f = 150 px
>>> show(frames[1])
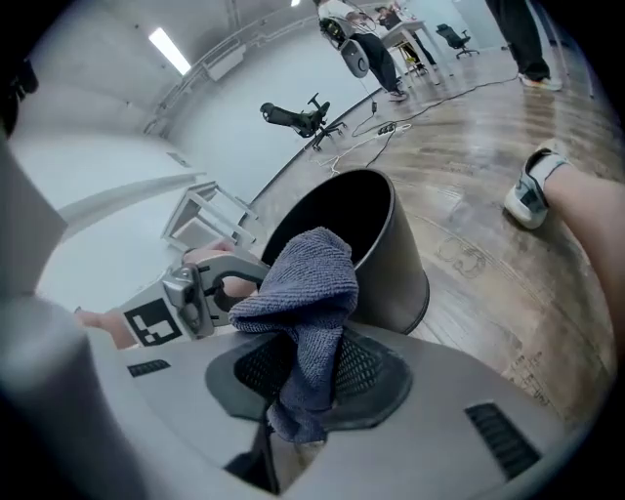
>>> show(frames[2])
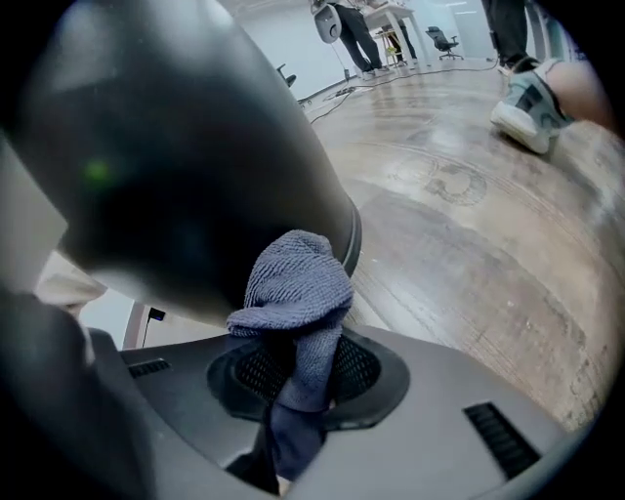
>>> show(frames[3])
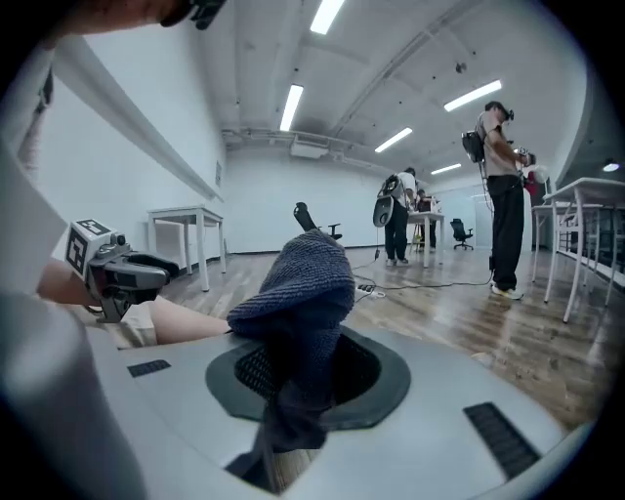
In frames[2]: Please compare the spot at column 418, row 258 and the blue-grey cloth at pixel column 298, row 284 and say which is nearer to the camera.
The nearer one is the blue-grey cloth at pixel column 298, row 284.
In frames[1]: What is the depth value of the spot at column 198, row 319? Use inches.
It's 6 in away.
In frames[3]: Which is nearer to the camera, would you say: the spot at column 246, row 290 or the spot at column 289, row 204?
the spot at column 246, row 290
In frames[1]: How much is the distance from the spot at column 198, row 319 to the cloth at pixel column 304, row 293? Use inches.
Estimated: 7 in.
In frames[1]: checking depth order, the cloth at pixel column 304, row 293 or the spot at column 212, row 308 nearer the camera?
the cloth at pixel column 304, row 293
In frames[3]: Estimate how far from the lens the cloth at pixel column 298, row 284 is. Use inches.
I'd estimate 3 in.
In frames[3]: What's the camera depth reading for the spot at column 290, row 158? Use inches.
Around 149 in.
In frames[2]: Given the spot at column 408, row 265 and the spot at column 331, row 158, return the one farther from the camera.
The spot at column 331, row 158 is the farther one.
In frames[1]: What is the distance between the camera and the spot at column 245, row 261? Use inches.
That's 7 in.
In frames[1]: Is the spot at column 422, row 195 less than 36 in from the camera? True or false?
true
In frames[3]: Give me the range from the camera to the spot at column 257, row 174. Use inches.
Its depth is about 142 in.
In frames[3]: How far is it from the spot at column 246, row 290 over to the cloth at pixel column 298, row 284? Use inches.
My estimate is 54 in.
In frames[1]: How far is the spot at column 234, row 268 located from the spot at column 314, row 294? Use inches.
About 5 in.
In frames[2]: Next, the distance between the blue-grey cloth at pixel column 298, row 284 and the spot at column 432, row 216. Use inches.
About 5 in.
